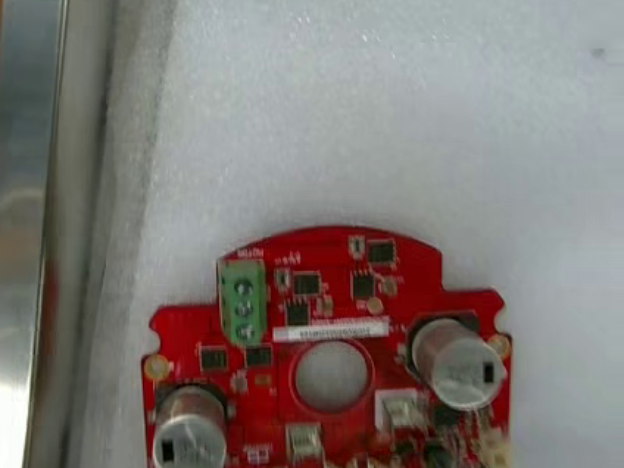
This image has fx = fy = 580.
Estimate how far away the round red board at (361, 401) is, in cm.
14.6
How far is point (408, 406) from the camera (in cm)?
14.2
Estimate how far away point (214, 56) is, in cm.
12.5
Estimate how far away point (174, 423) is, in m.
0.123
